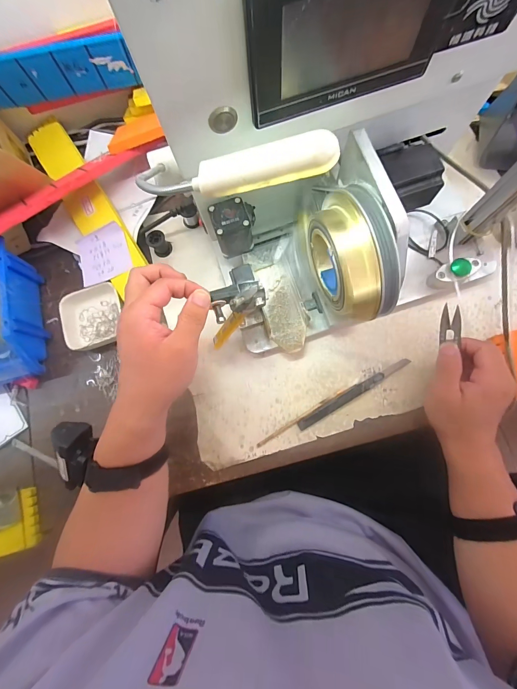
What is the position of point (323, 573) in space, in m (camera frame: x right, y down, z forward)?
(0.069, 0.241, 0.348)

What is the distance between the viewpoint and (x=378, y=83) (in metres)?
0.227

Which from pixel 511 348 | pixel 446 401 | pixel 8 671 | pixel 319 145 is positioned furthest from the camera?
pixel 511 348

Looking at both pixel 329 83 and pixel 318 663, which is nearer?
pixel 329 83

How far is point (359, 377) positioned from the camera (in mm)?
421

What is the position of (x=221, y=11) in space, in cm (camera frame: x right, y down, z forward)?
(-2.0, -18.4, 16.4)

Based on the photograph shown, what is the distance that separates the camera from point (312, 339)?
1.364ft

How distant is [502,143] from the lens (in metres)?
0.425

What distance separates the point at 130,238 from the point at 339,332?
0.318m

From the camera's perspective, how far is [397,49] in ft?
0.678

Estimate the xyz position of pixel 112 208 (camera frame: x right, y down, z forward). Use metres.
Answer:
(-0.214, -0.201, 0.452)

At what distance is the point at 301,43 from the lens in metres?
0.183

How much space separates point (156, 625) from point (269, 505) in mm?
207

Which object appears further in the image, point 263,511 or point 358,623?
point 263,511

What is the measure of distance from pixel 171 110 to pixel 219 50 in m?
0.046

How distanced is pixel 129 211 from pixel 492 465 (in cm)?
55.8

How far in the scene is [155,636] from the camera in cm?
26.6

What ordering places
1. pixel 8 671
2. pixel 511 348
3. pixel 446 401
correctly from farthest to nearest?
1. pixel 511 348
2. pixel 446 401
3. pixel 8 671

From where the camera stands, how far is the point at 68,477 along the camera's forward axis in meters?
0.334

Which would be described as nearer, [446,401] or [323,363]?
[446,401]

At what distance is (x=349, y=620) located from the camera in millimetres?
282

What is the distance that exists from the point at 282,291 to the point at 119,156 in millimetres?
290

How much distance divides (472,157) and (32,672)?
0.737m
